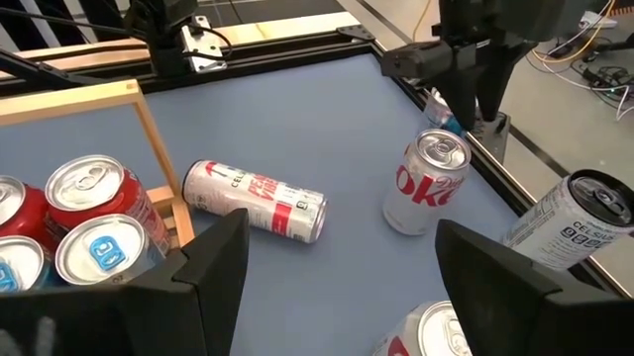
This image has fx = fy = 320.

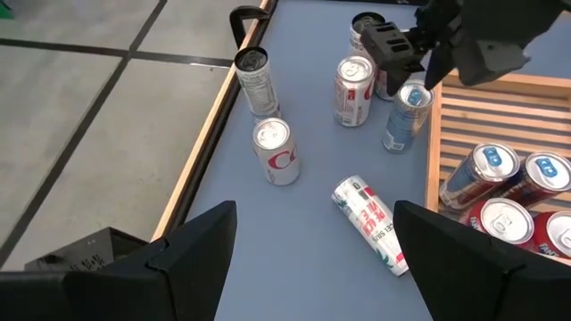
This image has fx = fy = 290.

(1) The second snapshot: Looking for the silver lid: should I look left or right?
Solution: Right
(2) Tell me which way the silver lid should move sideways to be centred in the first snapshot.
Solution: Right
